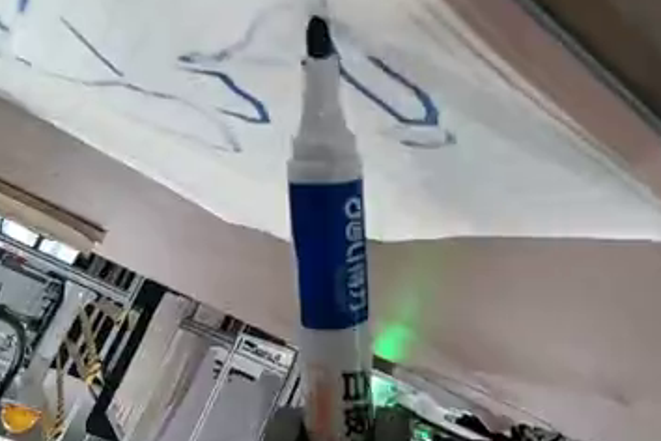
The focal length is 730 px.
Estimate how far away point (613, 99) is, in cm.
12.6
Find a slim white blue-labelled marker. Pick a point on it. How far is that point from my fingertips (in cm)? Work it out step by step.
Where the fingertips would meet: pixel (345, 436), depth ≈ 15.6 cm
Slim white blue-labelled marker: pixel (327, 165), depth ≈ 12.1 cm
Forward = object depth − fingertip depth = 12.1 − 15.6 = -3.5 cm
Right of the fingertips ≈ -0.1 cm
Down from the fingertips ≈ -5.7 cm
Straight-line distance = √(forward² + right² + down²) = √((-3.5)² + (-0.1)² + (-5.7)²) = 6.7 cm
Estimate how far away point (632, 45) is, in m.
0.12
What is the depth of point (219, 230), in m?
0.47
